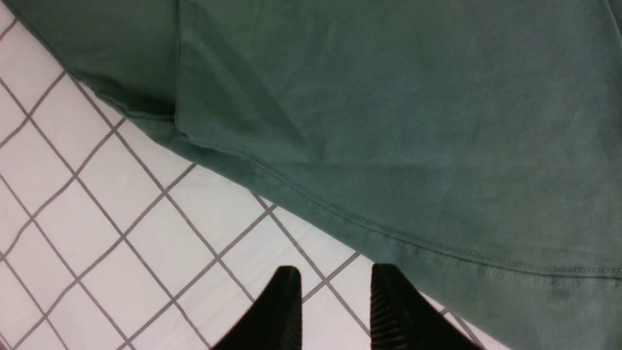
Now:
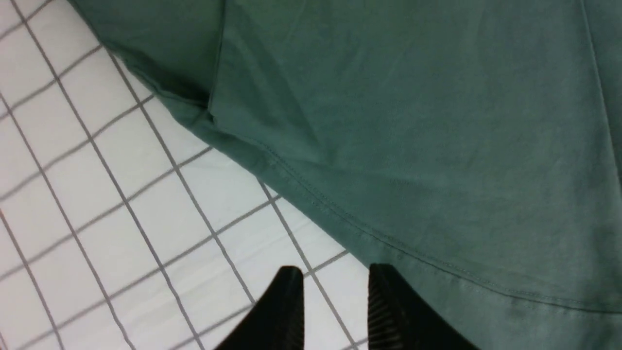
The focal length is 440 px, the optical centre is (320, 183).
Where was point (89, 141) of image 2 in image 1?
[74, 178]
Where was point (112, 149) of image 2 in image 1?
[97, 184]
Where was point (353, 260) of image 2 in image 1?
[366, 262]
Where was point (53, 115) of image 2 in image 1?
[34, 159]
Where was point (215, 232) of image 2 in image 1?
[217, 255]
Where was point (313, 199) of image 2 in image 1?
[310, 202]
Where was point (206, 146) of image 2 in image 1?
[189, 163]
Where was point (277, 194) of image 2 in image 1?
[272, 204]
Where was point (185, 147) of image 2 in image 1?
[169, 168]
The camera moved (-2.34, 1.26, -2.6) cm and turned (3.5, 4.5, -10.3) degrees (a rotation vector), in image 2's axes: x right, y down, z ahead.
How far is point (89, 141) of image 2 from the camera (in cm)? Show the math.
Same point in image 1: (74, 178)
Lens distortion: small
Without the rotation = (74, 178) rotated by (-3.5, -4.5, 10.3) degrees = (30, 156)
Shift in x = 30 − 89 = -59 px
Pixels from centre = 30 − 320 = -290 px
Depth = (focal length × move right − pixels from centre × move ahead) / shift = (440 × (-2.34) − (-290) × (-2.6)) / (-59) = (-1029.6 − 754) / (-59) = -1783.6 / (-59) = 30.2 cm
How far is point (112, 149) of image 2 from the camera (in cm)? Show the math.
Same point in image 1: (97, 184)
Lens distortion: small
Without the rotation = (97, 184) rotated by (-3.5, -4.5, 10.3) degrees = (53, 167)
Shift in x = 53 − 112 = -59 px
Pixels from centre = 53 − 320 = -267 px
Depth = (focal length × move right − pixels from centre × move ahead) / shift = (440 × (-2.34) − (-267) × (-2.6)) / (-59) = (-1029.6 − 694.2) / (-59) = -1723.8 / (-59) = 29.2 cm
